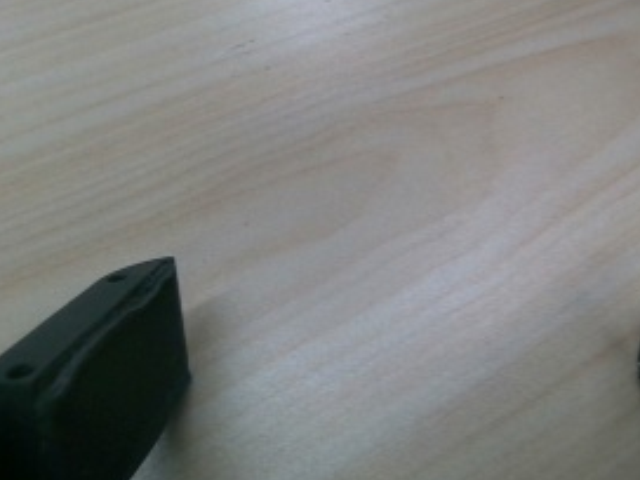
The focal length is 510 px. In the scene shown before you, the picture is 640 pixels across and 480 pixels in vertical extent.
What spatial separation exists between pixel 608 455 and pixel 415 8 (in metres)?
0.124

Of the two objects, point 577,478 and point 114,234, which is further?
point 114,234

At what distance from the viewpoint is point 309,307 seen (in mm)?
108

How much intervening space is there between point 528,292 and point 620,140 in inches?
1.96

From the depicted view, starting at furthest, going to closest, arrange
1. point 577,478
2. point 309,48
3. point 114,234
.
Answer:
point 309,48, point 114,234, point 577,478

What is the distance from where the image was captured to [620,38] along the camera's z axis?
136mm

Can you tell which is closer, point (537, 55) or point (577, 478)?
point (577, 478)

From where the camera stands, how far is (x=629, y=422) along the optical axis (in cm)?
9.3

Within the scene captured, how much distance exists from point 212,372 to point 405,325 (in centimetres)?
4.0

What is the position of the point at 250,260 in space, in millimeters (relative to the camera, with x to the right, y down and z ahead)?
(-15, 4, 114)

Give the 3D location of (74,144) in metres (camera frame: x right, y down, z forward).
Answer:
(-0.060, -0.023, 0.131)

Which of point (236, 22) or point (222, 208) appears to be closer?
point (222, 208)

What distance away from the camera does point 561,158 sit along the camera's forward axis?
0.394 feet

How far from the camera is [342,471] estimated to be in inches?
3.66

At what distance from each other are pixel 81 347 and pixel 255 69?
94 mm

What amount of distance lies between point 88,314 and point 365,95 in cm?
8.9

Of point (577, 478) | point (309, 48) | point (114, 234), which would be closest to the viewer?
point (577, 478)

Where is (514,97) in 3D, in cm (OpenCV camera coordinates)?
(5.0, -3.7, 12.9)

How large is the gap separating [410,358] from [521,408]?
0.023 metres

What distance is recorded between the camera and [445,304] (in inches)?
4.18

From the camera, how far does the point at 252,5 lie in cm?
15.0

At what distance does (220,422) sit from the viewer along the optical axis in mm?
98

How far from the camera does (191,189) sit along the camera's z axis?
0.123m
